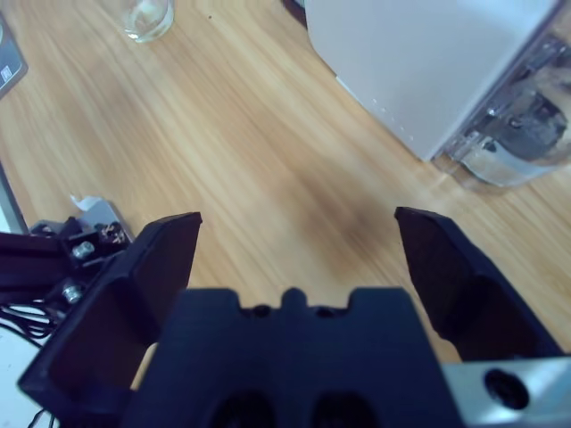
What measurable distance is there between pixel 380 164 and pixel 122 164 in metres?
0.28

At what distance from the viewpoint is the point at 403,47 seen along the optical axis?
0.552 ft

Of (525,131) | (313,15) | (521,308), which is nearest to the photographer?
(521,308)

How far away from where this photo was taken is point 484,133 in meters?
0.17

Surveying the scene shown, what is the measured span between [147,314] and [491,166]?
0.23 m

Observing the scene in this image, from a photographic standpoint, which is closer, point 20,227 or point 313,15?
point 313,15

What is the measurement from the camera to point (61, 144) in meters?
0.32

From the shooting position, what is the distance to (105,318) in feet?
0.22

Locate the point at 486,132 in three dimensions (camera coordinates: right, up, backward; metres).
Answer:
(0.126, 0.061, -0.171)

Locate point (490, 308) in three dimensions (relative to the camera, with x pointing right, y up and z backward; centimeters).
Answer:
(5.4, -2.2, -7.1)

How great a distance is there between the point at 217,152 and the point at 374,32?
0.590ft

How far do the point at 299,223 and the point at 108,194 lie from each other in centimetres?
22.0

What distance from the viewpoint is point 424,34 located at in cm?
14.8

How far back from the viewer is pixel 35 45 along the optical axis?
14.04 inches

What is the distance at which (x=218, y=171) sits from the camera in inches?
11.04

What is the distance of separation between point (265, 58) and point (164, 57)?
0.13 metres

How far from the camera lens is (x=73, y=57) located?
34.0cm

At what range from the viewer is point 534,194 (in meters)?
0.23

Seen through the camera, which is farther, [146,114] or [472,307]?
[146,114]

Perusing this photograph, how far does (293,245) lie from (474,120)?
0.556 feet

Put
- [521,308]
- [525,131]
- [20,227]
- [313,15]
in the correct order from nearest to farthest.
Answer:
1. [521,308]
2. [525,131]
3. [313,15]
4. [20,227]

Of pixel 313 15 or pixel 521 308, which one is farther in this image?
pixel 313 15

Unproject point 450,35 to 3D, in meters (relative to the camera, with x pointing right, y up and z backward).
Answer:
(0.082, 0.099, -0.135)
